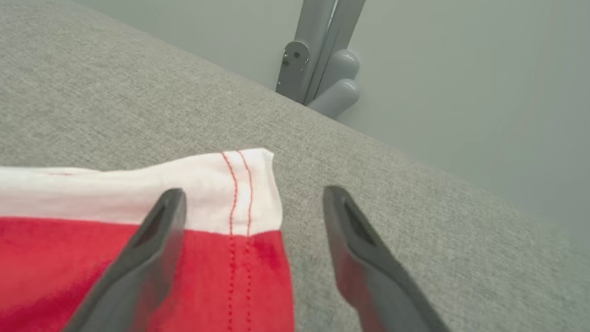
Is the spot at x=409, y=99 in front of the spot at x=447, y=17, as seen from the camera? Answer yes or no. no
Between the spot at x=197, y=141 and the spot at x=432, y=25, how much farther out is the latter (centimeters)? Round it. Looks like 25 centimeters.
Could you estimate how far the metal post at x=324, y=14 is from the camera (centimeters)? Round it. I'd say 45 centimeters.
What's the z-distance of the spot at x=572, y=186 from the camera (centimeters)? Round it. Its depth is about 48 centimeters.
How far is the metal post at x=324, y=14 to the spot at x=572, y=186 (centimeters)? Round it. Around 37 centimeters.
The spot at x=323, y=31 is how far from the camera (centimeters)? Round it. I'd say 47 centimeters.
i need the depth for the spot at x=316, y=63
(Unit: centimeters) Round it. Its depth is about 50 centimeters.
